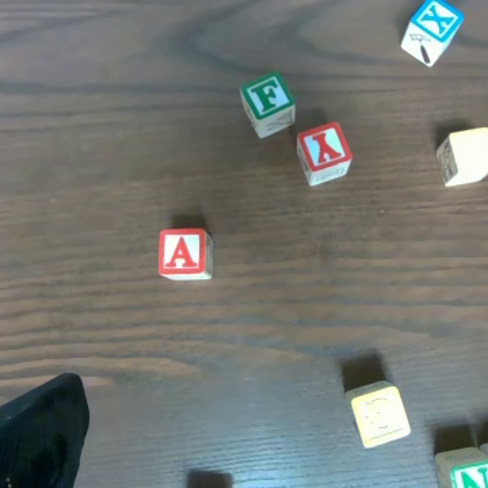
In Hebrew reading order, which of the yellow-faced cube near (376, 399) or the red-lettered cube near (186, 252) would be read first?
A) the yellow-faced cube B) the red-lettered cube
A
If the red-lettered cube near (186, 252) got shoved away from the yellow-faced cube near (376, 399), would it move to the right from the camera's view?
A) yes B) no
B
